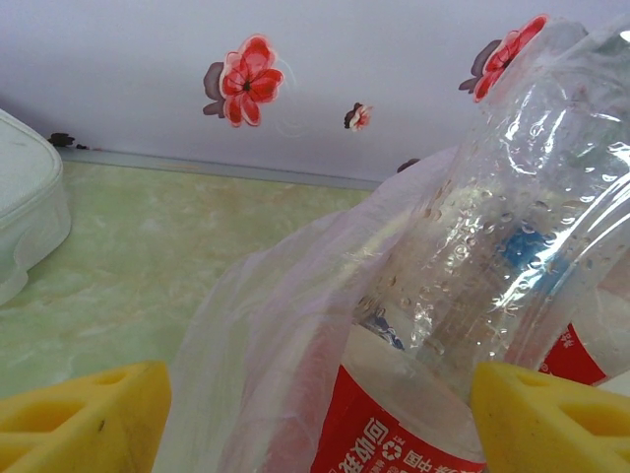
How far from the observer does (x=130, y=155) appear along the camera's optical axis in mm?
490

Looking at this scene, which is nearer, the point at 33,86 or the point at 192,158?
the point at 33,86

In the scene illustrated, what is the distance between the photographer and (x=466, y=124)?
1.877 ft

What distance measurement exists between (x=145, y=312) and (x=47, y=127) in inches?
10.18

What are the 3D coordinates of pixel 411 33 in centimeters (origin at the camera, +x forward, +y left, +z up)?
(43.9, -11.1, 23.1)

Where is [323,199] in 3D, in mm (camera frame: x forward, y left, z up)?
(548, -12, 52)

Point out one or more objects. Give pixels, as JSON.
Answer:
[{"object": "red-labelled bottle", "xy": [394, 433]}, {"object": "lilac bag", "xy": [266, 325]}]

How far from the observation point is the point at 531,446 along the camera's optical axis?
2.86 inches

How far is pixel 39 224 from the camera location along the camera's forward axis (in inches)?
12.95

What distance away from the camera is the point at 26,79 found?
15.62 inches

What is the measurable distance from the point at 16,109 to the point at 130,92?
12.4 centimetres

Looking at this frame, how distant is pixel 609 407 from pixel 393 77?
1.550ft

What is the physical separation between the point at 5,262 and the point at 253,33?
31.3 centimetres

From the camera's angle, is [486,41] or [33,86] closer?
[33,86]

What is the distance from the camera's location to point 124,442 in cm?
7.0

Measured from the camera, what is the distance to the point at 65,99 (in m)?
0.42

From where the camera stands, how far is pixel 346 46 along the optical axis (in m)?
0.44

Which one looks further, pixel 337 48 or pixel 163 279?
pixel 337 48
